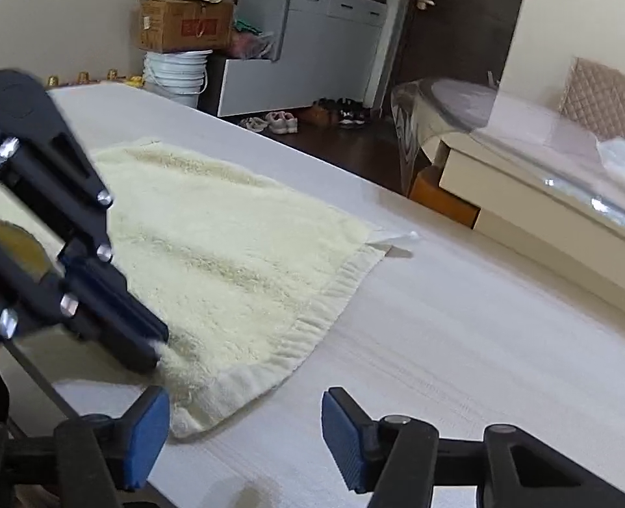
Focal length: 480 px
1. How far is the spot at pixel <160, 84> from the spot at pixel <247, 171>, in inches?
About 75.7 in, straight-line.
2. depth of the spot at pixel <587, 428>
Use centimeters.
Close to 25.5 cm.
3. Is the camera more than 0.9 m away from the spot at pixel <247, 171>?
no
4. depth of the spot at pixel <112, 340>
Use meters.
Depth: 0.191 m.
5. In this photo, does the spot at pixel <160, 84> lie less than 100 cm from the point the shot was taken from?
no
